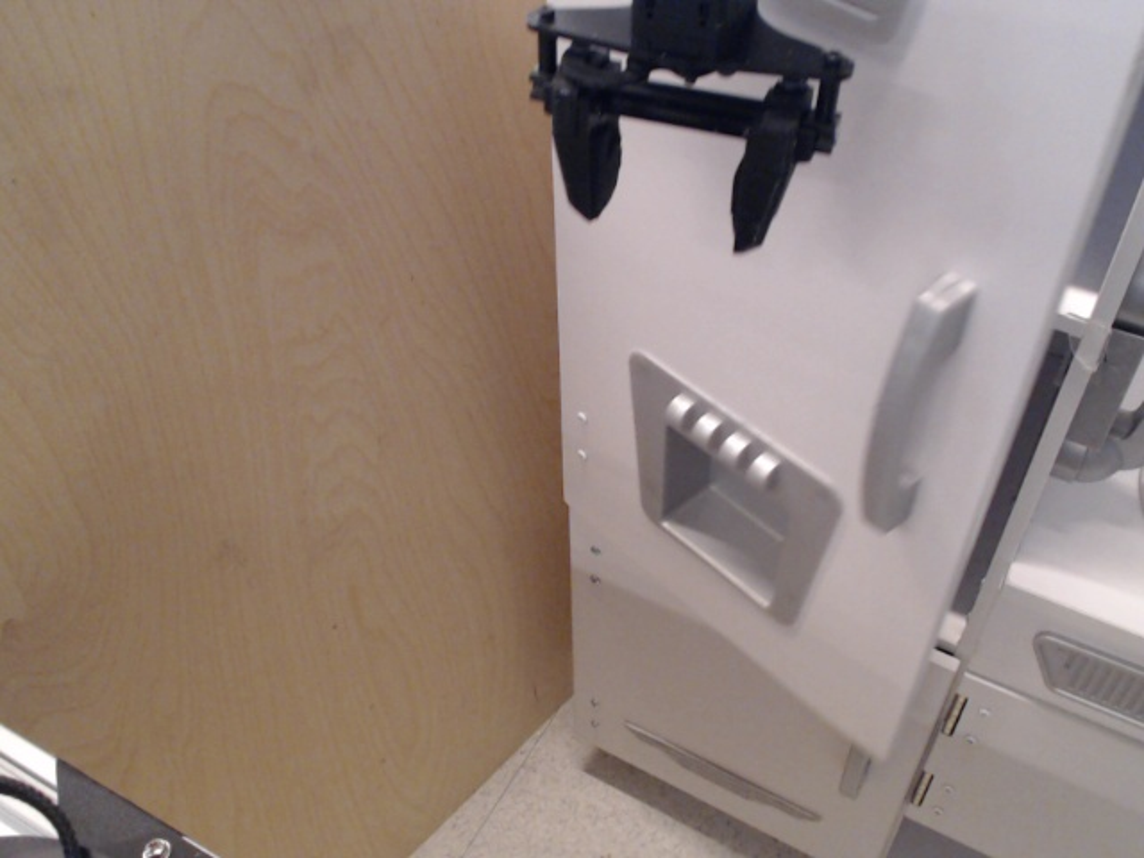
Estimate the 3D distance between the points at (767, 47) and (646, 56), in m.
0.037
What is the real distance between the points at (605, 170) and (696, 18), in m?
0.075
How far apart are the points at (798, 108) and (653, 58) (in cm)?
4.6
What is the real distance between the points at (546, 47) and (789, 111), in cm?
8.2
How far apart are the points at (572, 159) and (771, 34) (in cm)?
7.4
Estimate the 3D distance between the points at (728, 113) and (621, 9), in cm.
4.9
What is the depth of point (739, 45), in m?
0.330
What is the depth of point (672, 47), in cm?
32.5
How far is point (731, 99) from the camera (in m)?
0.344
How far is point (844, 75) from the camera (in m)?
0.319
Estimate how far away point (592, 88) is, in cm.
34.9
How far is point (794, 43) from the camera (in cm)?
33.1
